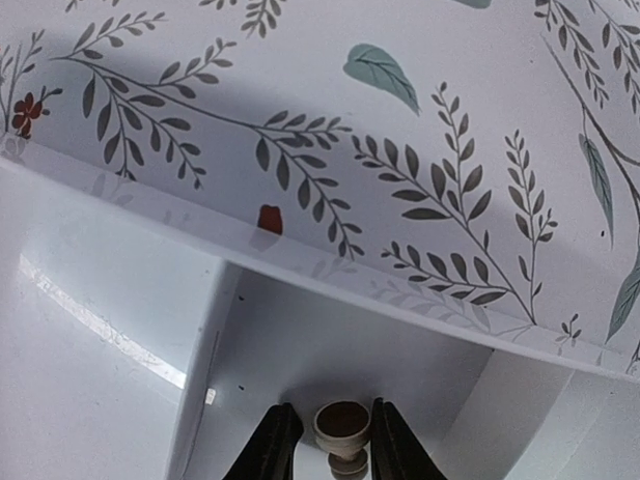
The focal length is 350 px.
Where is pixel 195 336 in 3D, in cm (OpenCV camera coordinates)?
(-3.3, 2.6, 8.9)

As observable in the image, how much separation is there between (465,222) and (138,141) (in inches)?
3.52

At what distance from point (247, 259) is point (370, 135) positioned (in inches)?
1.70

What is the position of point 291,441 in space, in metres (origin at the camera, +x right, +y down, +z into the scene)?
(-0.007, 0.050, 0.078)

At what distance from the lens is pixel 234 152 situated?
8.4 centimetres

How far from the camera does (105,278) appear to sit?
0.09 meters

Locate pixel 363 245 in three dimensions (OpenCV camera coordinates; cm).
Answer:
(1.1, 0.1, 8.9)

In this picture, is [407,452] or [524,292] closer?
[407,452]

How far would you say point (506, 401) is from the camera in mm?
90

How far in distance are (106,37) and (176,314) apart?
8.0 centimetres

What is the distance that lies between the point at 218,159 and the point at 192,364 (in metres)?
0.06

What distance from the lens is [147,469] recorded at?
0.10 meters

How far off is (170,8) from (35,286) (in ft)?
0.30

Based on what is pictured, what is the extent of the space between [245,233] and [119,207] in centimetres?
3.5

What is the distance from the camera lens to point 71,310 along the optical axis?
0.281 feet

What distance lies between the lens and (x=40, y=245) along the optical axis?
0.269 ft

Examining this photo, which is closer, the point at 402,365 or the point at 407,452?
the point at 407,452

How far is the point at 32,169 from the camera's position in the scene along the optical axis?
0.260ft

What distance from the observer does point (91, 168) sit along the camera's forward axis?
8.1 cm

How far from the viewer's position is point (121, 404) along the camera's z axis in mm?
91
